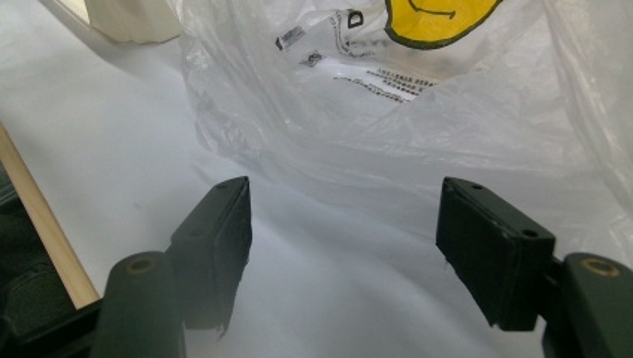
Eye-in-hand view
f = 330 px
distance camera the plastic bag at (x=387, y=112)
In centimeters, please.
22.0
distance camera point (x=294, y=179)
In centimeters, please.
18.8
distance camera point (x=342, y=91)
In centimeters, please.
23.9
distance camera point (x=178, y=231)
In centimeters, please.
7.1
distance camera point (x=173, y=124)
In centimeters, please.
23.1
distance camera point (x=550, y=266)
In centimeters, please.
6.6
